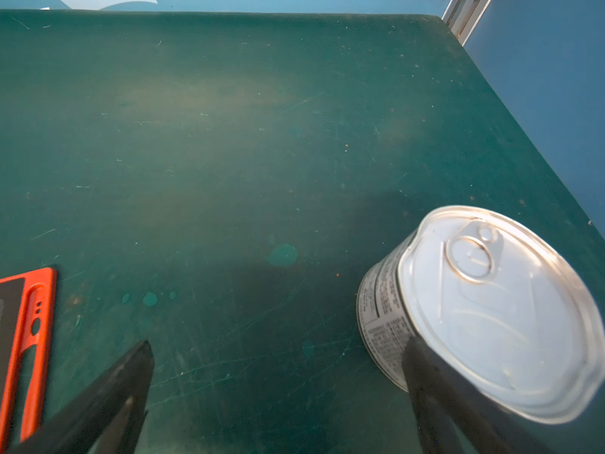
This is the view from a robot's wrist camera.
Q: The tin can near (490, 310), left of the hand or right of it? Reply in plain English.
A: Compared with the jaws, the tin can near (490, 310) is off to the right.
